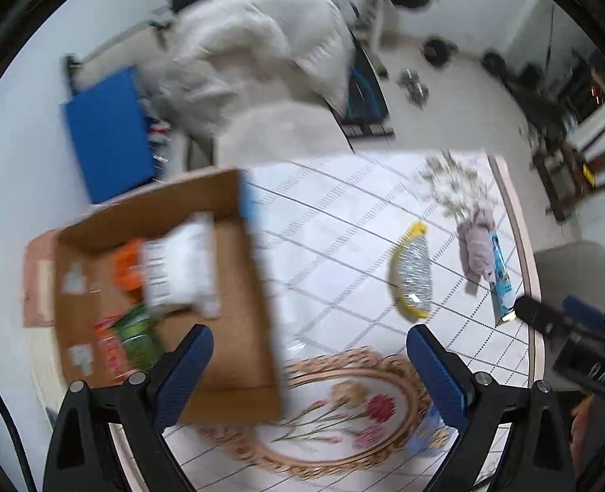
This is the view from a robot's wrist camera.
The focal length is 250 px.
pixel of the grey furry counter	grey furry counter not visible
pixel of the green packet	(136, 336)
